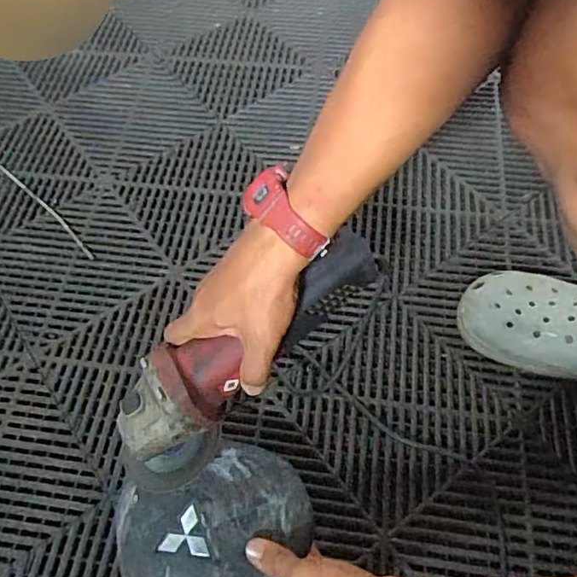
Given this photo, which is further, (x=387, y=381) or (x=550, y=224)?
(x=550, y=224)

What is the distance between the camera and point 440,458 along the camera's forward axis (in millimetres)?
538

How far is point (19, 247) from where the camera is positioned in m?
0.709

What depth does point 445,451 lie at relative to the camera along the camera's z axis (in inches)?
21.27

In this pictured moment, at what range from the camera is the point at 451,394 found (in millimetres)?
588

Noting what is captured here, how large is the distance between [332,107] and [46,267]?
490 mm

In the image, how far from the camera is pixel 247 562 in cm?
42.4

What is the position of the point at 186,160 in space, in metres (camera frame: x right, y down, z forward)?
(-0.151, -0.190, 0.782)

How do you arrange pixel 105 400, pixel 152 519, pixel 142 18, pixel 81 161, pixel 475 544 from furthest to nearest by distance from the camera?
pixel 142 18 → pixel 81 161 → pixel 105 400 → pixel 475 544 → pixel 152 519

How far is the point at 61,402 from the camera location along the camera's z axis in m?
0.589

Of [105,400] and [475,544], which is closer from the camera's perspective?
[475,544]

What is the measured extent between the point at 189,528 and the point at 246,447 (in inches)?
3.44

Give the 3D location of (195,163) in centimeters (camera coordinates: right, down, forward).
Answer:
(-13.7, -18.5, 78.1)

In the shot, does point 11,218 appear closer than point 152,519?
No

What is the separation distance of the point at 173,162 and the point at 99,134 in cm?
13.3

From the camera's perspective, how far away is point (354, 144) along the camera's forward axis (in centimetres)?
33.8

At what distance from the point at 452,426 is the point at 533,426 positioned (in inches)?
3.35

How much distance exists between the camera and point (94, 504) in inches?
21.00

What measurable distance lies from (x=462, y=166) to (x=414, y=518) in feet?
1.558

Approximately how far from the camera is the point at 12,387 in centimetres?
60.0

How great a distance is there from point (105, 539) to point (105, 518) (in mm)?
20

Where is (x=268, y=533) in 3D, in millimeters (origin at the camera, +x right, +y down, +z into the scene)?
(-17, 208, 439)

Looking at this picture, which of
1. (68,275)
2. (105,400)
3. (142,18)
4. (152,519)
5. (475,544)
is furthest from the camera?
(142,18)
